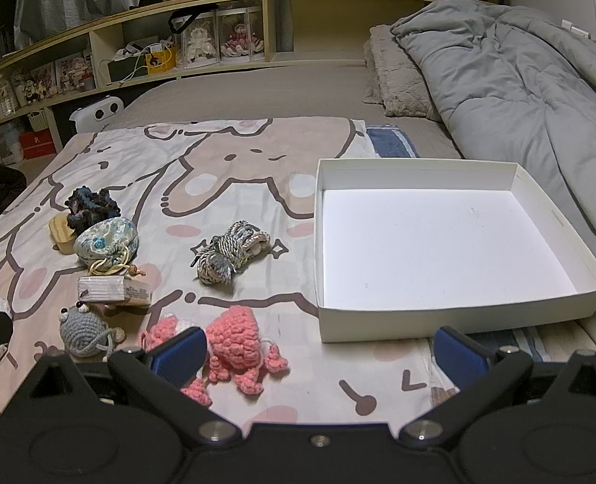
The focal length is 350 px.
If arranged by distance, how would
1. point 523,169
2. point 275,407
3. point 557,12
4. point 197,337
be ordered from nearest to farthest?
point 197,337
point 275,407
point 523,169
point 557,12

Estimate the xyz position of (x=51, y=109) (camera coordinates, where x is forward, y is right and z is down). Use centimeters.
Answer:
(122.5, -113.1, -59.5)

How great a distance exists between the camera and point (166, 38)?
1240 mm

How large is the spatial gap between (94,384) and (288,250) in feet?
1.148

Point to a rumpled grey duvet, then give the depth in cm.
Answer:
(553, 113), 47.6 cm

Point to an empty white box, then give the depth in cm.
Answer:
(439,241), 40.9 cm

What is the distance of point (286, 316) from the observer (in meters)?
0.344

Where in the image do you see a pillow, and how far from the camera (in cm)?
[394,75], 82.6 cm

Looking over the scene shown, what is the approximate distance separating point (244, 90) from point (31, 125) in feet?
3.774

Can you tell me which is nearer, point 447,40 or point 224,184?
point 224,184

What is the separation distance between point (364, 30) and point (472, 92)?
33.16 inches

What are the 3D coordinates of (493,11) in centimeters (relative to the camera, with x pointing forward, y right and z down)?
(76.9, 57.4, -70.0)

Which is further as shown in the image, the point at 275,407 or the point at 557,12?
the point at 557,12

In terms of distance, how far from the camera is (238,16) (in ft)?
3.608

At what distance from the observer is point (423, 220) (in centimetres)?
44.4

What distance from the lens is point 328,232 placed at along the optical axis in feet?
1.439

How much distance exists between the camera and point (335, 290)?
0.362 metres

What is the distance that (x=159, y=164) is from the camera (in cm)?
61.9

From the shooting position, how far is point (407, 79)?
0.807 metres

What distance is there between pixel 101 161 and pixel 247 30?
2.619 ft
